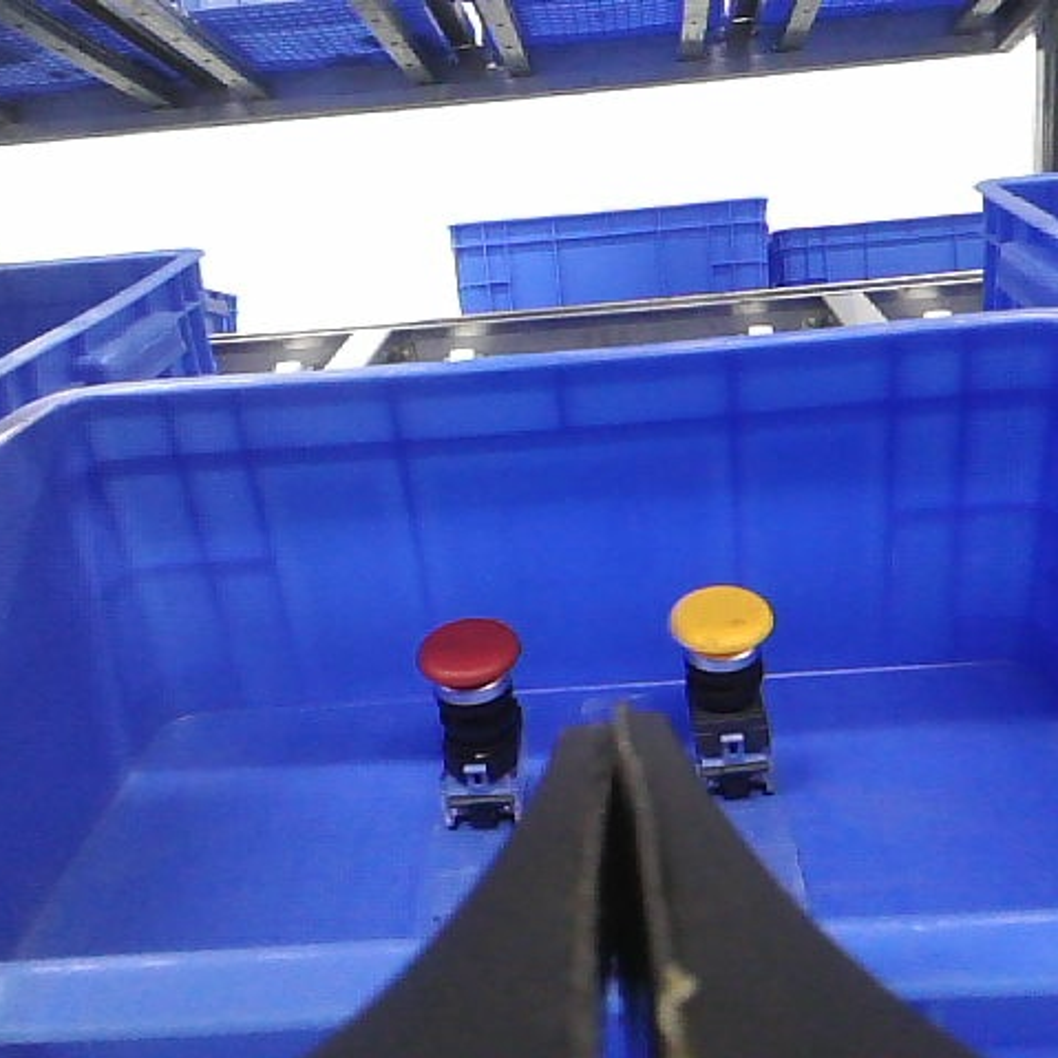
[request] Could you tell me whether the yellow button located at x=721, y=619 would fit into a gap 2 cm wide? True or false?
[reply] False.
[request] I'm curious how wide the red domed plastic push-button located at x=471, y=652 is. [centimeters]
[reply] 3.8 cm.
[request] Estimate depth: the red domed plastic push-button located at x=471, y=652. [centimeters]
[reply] 40.6 cm.
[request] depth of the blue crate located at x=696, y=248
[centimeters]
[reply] 150.3 cm.
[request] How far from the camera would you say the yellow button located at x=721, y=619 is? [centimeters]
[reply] 40.4 cm.
